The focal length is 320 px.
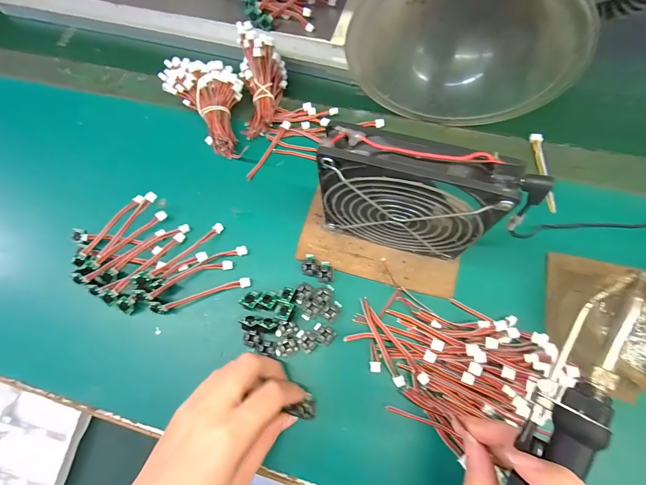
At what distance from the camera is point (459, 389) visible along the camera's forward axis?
0.246 metres

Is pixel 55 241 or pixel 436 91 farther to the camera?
pixel 55 241

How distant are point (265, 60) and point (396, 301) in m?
0.279

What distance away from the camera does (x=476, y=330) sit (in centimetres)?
25.2

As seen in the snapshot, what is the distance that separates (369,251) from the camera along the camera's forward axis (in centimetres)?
29.3

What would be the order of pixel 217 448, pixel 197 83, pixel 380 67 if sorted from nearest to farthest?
pixel 217 448
pixel 380 67
pixel 197 83

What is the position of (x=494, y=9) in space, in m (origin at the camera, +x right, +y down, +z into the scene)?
(0.149, -0.202, 0.275)

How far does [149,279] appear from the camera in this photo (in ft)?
0.898

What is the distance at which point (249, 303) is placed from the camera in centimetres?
27.4

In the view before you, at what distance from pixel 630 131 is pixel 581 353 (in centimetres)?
31.6

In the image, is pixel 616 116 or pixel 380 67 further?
pixel 616 116

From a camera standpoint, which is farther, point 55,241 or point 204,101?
point 55,241

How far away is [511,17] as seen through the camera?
0.884 ft

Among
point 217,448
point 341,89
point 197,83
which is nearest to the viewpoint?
point 217,448

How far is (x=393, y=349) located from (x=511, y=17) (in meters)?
0.298

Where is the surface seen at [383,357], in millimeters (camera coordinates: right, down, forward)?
(49, 93, 255)

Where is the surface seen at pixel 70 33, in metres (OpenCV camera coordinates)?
(-0.334, -0.276, 0.418)

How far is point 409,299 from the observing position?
0.897 ft

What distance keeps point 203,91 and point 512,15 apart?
29.3 centimetres

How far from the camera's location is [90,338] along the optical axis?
1.819 feet

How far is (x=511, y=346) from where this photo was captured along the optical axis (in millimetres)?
244

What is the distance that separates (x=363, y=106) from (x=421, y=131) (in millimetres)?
77
